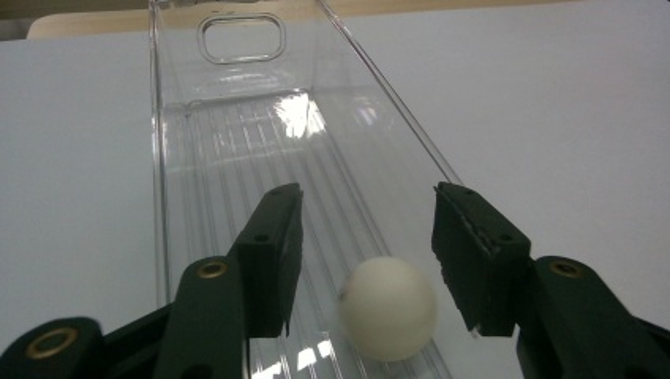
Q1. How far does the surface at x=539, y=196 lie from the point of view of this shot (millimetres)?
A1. Approximately 224 millimetres.

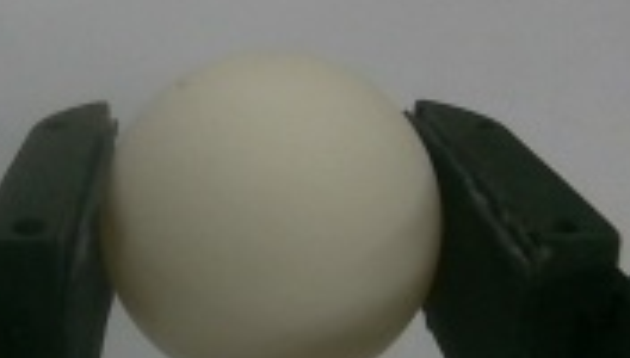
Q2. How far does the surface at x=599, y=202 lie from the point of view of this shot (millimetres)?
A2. Approximately 282 millimetres.

